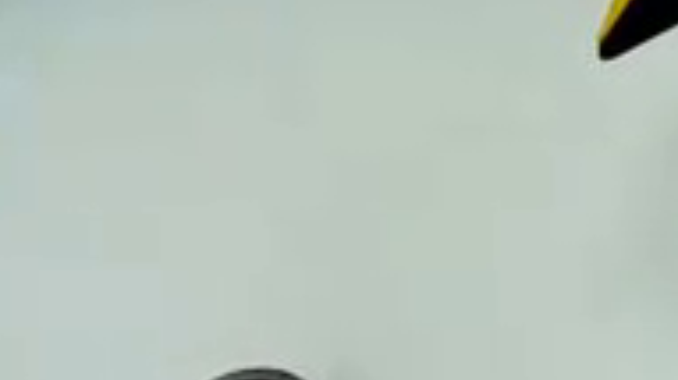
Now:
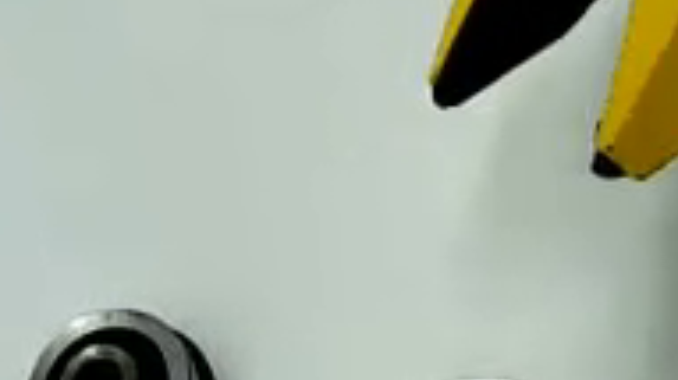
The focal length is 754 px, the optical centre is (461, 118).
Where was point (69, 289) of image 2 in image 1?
[216, 347]
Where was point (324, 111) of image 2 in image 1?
[468, 232]
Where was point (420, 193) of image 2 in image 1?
[543, 303]
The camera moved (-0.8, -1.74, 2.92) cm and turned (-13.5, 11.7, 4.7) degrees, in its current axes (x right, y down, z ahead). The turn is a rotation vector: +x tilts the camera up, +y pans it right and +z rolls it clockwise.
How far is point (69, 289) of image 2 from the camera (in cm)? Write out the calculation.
Match in image 1: (216, 347)
Lens distortion: too large to triangulate
Depth by eye ~ 17.9 cm
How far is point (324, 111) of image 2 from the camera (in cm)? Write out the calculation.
Match in image 1: (468, 232)
Lens distortion: small
Without the rotation = (468, 232) rotated by (13.5, -11.7, -4.7) degrees = (314, 59)
Shift in y = 59 - 111 = -52 px
Pixels from centre = 59 - 118 = -59 px
Depth = (focal length * move down - pixels from centre * move ahead) / shift = (754 * (-1.74) - (-59) * 2.92) / (-52) = (-1311.96 - (-172.28)) / (-52) = -1139.68 / (-52) = 21.9 cm
